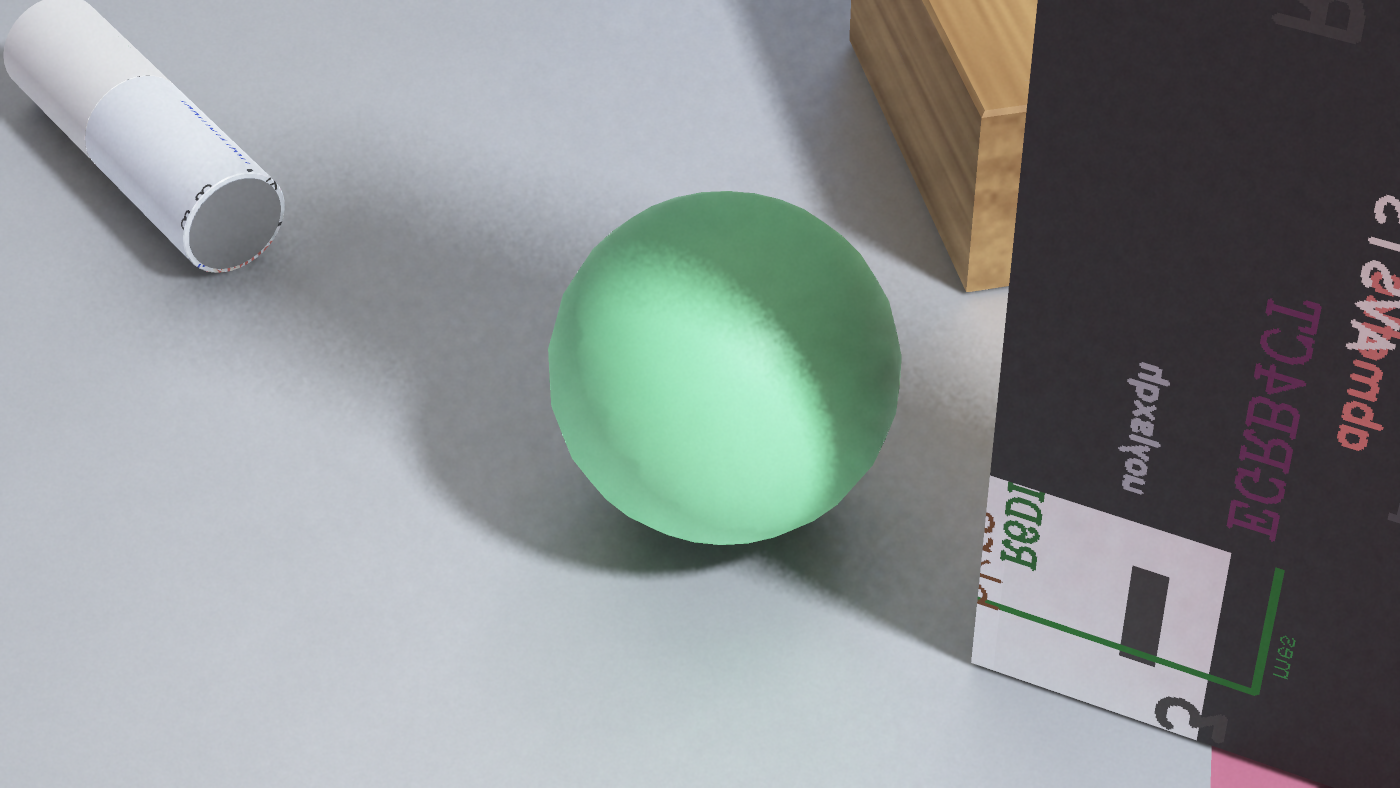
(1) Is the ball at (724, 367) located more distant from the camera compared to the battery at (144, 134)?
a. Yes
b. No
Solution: b
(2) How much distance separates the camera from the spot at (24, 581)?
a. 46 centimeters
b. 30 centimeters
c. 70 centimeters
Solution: a
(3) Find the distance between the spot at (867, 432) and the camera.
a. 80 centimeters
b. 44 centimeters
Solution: b
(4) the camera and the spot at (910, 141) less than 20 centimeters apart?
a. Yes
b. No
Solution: b
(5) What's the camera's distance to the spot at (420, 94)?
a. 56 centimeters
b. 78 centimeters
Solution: a
